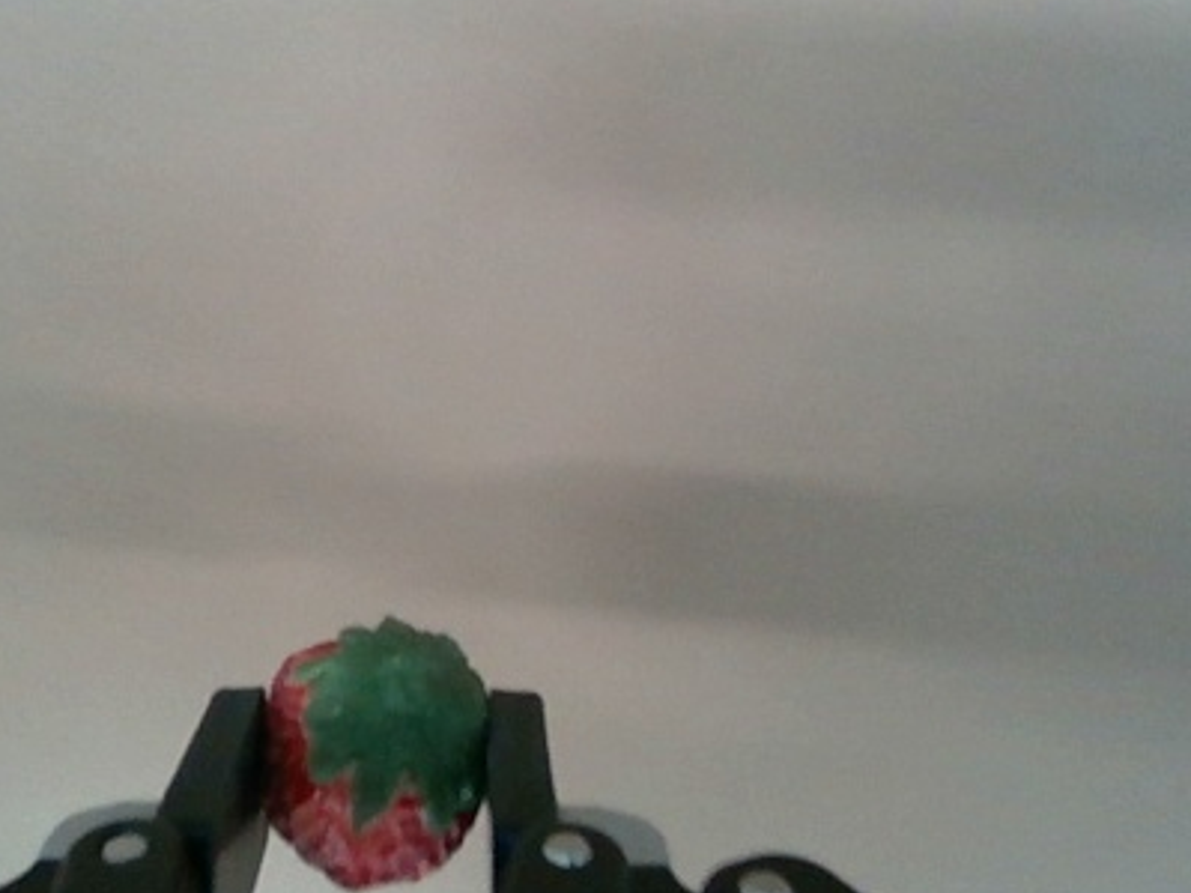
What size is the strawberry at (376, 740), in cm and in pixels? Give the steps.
True size ≈ 3.0 cm
Opposite edges: (376, 631), (376, 885)
Apparent size = 885 - 631 = 254 px
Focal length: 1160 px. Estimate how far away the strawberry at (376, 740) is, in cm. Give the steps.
Depth = focal length * true size / apparent size = 1160 * 3.0 / 254 = 13.7 cm
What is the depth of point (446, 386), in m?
0.24
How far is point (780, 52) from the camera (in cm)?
20.8
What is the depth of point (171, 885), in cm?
11.0
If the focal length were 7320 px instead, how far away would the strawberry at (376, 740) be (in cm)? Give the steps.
Depth = focal length * true size / apparent size = 7320 * 3.0 / 254 = 86.5 cm
